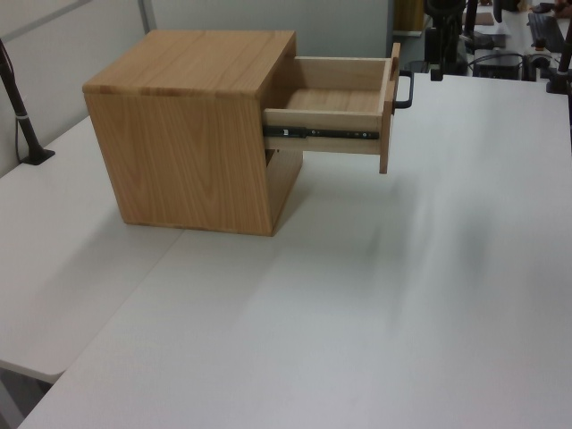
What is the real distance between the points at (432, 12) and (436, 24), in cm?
2.2
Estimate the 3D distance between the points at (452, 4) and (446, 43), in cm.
6.6
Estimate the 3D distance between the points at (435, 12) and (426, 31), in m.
0.039
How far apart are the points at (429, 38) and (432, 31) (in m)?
0.013
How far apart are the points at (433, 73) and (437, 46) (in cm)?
5.9
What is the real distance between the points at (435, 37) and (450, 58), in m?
0.139
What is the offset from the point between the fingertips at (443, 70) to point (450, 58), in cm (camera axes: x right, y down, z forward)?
2.1, -2.9, 2.4
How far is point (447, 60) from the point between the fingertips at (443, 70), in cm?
4.4
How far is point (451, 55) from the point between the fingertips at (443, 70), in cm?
4.5
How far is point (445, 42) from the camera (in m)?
0.979
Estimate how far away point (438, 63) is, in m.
0.988
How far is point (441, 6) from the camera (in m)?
0.947
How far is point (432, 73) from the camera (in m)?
1.005
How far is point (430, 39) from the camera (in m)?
0.957
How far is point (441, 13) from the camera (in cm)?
95.3
